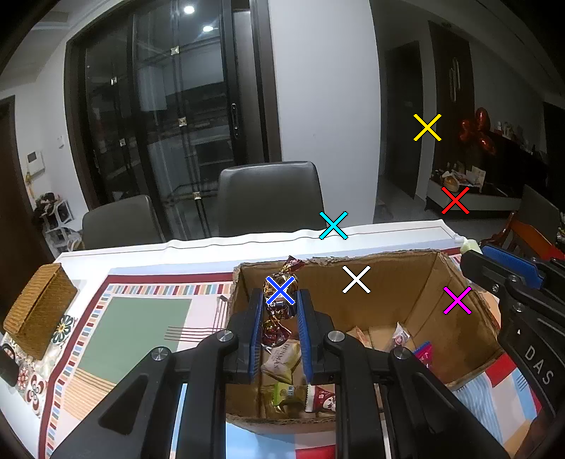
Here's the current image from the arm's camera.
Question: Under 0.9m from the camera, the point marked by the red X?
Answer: no

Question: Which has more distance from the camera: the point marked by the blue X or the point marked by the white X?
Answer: the point marked by the white X

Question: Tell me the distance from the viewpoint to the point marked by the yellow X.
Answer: about 1.77m

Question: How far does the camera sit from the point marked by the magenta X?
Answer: about 0.16m

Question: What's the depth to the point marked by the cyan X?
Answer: about 1.38m

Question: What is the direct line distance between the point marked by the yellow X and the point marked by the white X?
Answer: about 2.56m

